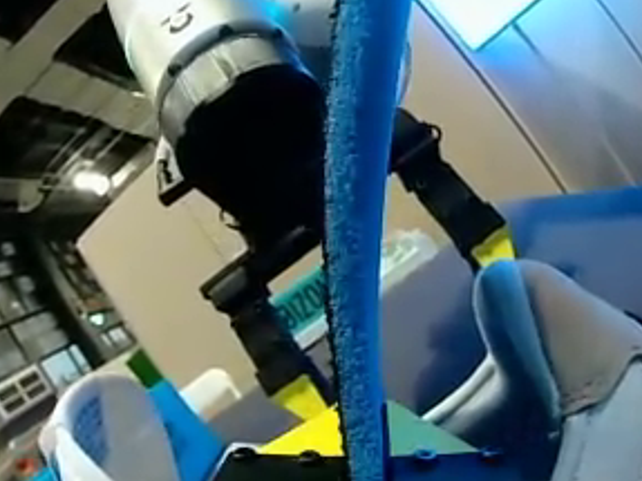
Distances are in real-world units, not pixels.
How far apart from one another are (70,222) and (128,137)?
1733mm

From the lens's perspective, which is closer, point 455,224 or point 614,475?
point 614,475

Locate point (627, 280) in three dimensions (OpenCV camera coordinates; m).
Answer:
(0.219, 0.031, 0.288)

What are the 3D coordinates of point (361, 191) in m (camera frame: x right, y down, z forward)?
(0.005, -0.006, 0.061)

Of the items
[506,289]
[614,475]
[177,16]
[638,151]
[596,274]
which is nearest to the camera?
[614,475]

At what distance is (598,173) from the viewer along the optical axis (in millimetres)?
1905

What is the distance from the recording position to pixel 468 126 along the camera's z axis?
77.66 inches

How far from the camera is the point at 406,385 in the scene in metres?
0.43

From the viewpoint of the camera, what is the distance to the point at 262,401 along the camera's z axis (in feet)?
2.67

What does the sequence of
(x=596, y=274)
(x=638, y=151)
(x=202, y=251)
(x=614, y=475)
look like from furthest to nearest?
(x=202, y=251), (x=638, y=151), (x=596, y=274), (x=614, y=475)

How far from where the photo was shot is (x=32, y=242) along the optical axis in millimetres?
7055

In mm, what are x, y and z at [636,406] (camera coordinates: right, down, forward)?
(66, 37, 81)

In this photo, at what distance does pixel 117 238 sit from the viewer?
101.41 inches

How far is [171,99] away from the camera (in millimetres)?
186

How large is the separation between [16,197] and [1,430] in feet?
19.77

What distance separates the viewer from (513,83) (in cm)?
192.6

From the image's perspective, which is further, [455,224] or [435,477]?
[455,224]

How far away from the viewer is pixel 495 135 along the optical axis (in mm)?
1956

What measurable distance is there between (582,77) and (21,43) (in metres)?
6.69

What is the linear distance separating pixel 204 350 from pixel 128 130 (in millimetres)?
5594

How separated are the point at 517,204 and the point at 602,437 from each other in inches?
30.99

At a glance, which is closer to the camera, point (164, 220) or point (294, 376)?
point (294, 376)

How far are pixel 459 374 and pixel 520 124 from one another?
186.1cm
